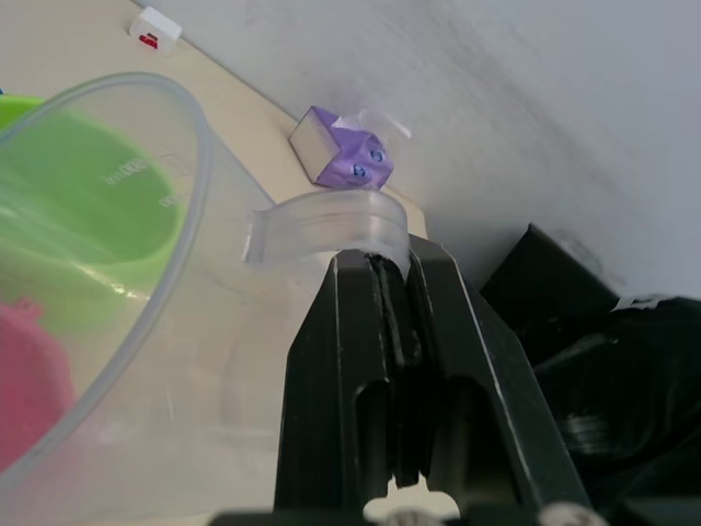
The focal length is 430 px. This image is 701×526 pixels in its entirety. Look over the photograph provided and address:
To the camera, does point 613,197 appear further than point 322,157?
Yes

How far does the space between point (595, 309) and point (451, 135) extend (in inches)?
15.60

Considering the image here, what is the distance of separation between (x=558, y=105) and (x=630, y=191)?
0.238 m

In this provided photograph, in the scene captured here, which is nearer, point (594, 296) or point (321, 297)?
point (321, 297)

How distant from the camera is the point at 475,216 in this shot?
792mm

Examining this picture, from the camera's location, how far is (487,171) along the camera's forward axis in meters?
0.735

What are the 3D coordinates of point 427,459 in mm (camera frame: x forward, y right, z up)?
(66, 12, -31)

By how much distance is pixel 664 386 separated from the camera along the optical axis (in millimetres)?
546

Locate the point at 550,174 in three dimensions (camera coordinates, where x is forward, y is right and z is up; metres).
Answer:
(0.745, 0.351, 0.150)

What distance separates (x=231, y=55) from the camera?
23.80 inches

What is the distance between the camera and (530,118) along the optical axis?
2.218 feet

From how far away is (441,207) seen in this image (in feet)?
2.550

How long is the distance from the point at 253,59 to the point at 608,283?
31.25 inches

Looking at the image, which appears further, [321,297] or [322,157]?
[322,157]

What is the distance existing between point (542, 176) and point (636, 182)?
174mm

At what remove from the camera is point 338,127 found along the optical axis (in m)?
0.576

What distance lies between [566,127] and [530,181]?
0.105 metres

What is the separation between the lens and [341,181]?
0.586 metres

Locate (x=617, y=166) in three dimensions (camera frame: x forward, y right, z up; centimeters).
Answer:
(73.4, 46.3, 16.4)

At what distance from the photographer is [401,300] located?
0.225 feet

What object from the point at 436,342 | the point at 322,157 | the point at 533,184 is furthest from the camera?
the point at 533,184

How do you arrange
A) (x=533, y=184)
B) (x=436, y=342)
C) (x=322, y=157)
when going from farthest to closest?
(x=533, y=184) → (x=322, y=157) → (x=436, y=342)

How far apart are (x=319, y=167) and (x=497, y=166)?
33.8 centimetres
